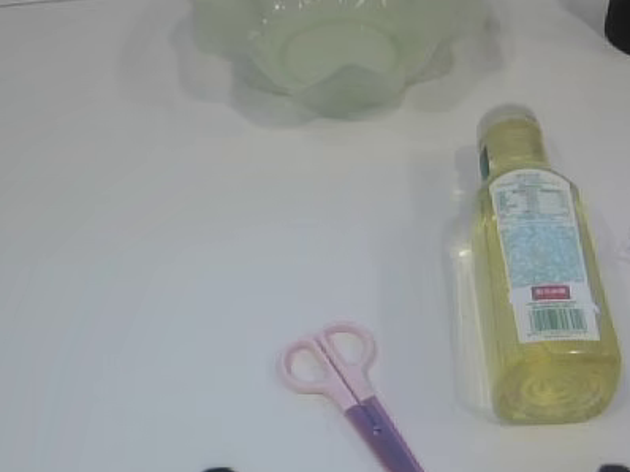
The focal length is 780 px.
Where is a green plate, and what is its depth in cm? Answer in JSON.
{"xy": [328, 26], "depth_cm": 63.1}
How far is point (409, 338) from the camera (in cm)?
43.7
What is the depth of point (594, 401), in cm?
38.6
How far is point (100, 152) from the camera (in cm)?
53.8
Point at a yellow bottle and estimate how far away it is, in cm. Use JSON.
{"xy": [540, 270], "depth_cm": 38.5}
